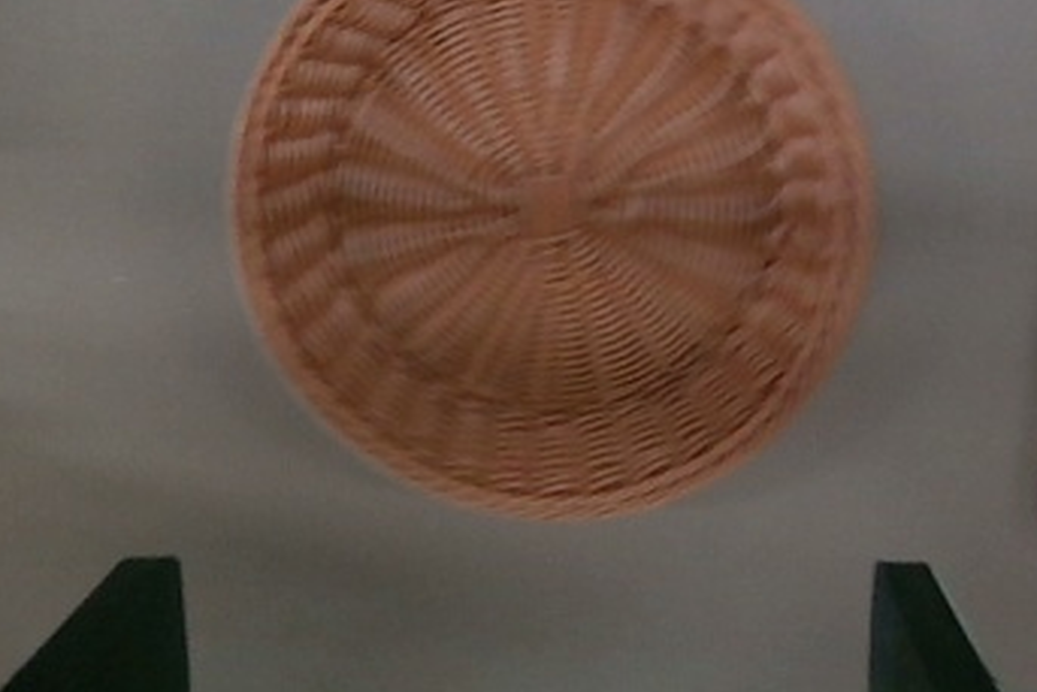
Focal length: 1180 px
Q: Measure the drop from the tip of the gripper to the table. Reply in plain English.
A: I'd estimate 42.5cm.
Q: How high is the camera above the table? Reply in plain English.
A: The camera is at 57.5cm.
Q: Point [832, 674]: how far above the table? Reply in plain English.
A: Its height is 0.0cm.
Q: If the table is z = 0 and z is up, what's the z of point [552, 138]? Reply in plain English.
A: It's 1.7cm up.
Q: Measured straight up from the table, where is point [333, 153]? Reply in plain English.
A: Its height is 1.8cm.
